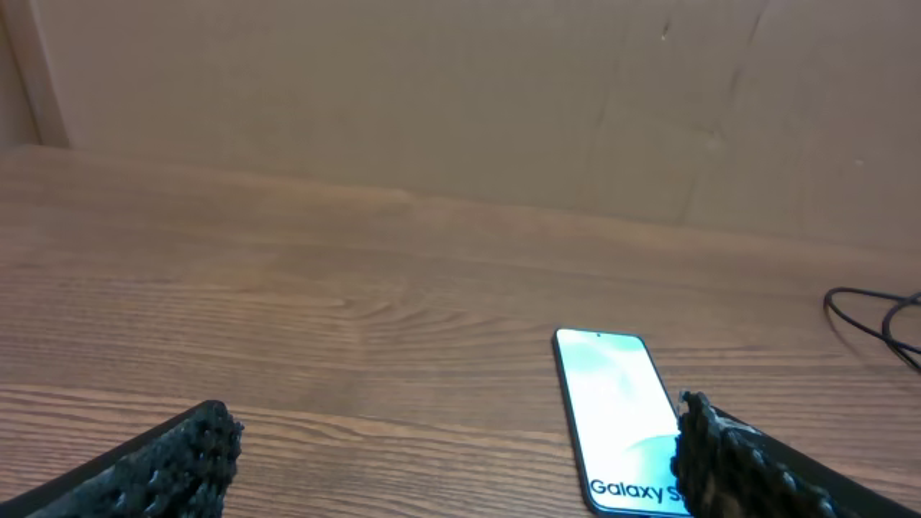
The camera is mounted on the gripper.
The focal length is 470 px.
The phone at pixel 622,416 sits 257 mm from the gripper's fingertips.
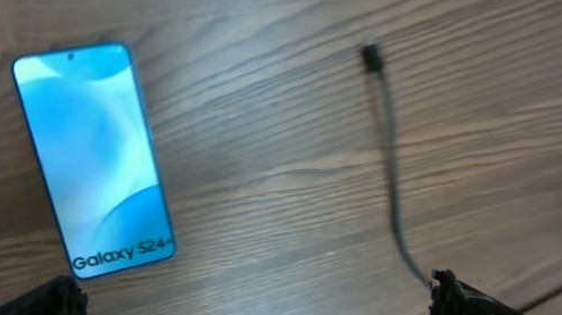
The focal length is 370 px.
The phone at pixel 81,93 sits 206 mm from the gripper's fingertips.
